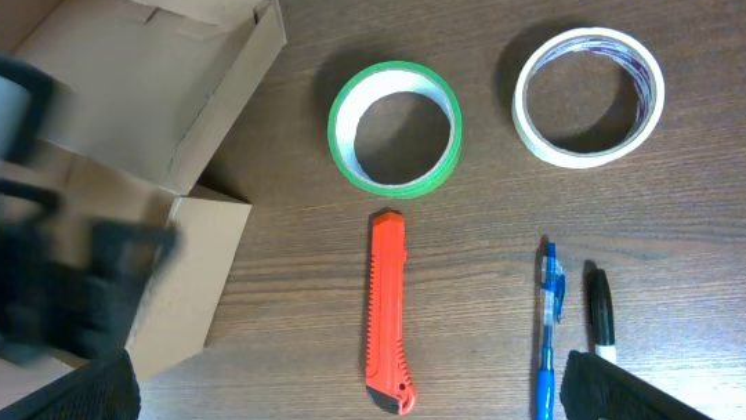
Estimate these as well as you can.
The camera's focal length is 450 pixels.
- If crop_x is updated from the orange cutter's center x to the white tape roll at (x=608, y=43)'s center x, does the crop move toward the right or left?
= right
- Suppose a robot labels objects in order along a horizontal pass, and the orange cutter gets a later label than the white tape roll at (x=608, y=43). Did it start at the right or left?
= right
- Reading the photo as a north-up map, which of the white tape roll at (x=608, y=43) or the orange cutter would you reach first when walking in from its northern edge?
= the white tape roll
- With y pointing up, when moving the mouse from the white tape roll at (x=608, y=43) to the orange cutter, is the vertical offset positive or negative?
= negative
